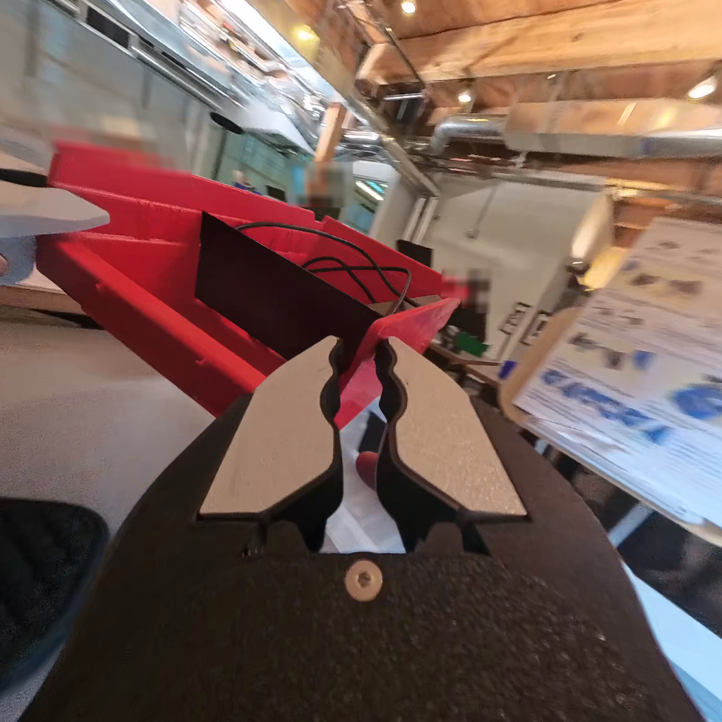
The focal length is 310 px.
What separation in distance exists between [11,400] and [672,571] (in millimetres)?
2614

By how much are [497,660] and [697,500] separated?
542mm

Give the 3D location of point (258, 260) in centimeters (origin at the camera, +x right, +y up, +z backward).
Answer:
(-7.4, 7.3, -22.6)

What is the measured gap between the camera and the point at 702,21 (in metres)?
1.988

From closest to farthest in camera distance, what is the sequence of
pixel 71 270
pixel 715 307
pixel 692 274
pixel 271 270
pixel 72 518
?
1. pixel 71 270
2. pixel 271 270
3. pixel 72 518
4. pixel 715 307
5. pixel 692 274

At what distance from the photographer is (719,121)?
6.869 feet

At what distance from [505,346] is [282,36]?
11.752 ft

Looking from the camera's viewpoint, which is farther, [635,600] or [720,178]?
[720,178]

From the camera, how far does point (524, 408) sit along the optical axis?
0.518 meters

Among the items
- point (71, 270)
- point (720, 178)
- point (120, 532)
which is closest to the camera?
point (120, 532)

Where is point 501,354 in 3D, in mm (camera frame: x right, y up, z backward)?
(1330, 65, -2918)

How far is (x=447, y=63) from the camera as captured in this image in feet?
10.409

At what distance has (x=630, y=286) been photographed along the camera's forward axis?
519 mm

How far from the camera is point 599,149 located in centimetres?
265.9

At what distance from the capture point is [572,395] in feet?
1.617

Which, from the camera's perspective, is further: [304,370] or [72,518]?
[72,518]

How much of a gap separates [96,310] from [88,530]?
7.45 inches

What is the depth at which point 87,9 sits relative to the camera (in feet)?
13.861

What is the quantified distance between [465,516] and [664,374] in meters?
0.570

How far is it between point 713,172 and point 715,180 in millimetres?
86

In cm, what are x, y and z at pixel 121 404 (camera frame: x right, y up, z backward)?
(-31.4, -5.6, -41.2)

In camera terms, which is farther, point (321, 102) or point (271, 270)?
point (321, 102)

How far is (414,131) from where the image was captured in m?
4.738
